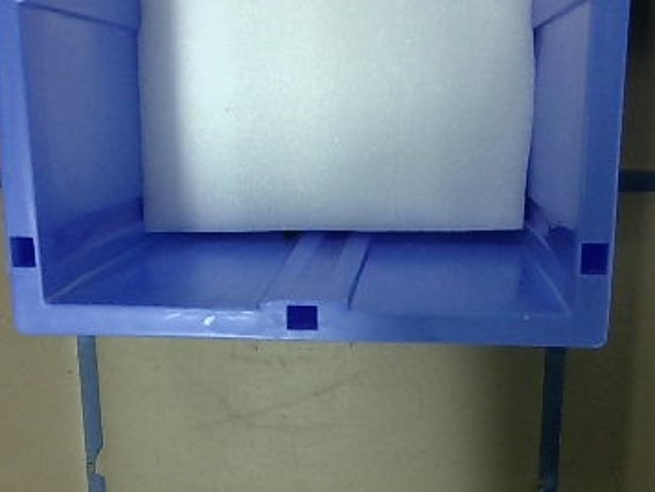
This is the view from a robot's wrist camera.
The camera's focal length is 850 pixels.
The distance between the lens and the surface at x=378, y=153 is 35.4 cm.
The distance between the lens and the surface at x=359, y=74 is 35.0 cm.
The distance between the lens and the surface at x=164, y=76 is 35.8 cm.
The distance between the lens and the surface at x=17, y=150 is 27.2 cm.
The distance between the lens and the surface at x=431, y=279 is 30.3 cm.
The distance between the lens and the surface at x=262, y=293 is 28.7 cm.
